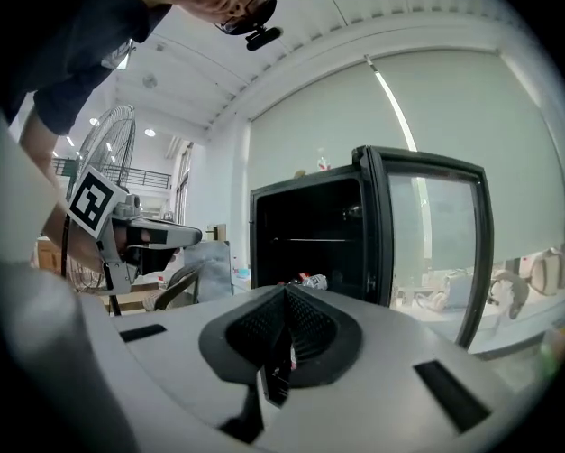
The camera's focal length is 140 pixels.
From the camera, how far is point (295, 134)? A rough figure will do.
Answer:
~133 centimeters
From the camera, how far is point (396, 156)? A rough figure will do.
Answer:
~19 centimeters
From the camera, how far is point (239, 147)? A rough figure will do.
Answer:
~180 centimeters
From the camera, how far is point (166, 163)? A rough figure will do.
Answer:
~670 centimeters
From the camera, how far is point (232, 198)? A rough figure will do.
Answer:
~170 centimeters
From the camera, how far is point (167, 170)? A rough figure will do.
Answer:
~682 centimeters
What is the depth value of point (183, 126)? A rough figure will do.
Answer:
~205 centimeters
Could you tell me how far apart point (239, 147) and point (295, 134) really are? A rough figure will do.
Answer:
~93 centimeters
